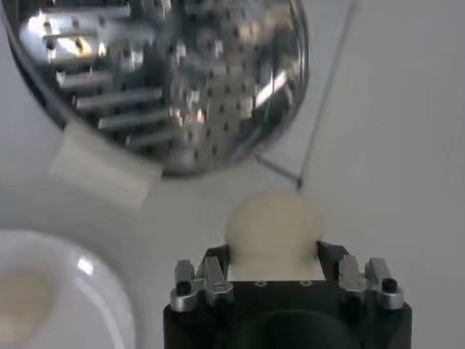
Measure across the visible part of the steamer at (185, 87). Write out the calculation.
Actual size ≈ 28.1 cm
Opposite edges: (29, 87), (306, 87)
Size in the image = 306 - 29 = 277 px
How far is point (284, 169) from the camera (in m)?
0.609
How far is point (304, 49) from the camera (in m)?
0.388
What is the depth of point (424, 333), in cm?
78.9
